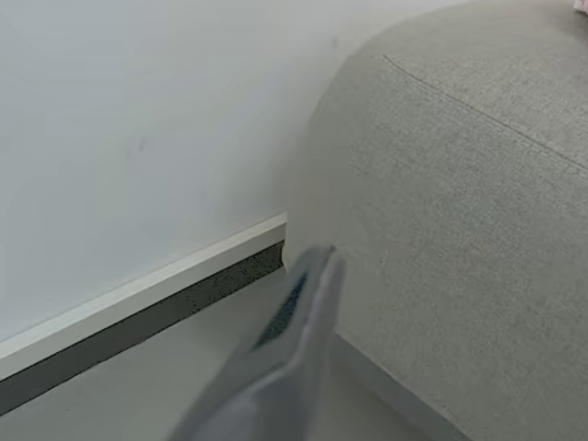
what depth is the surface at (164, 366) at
62cm.
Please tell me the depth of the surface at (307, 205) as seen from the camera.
49cm.
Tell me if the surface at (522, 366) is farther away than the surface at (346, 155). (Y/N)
N.
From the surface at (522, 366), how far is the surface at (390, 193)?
14cm.
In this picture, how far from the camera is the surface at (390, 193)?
42cm.
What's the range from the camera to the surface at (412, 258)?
42cm.
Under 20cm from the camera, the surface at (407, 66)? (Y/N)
N.
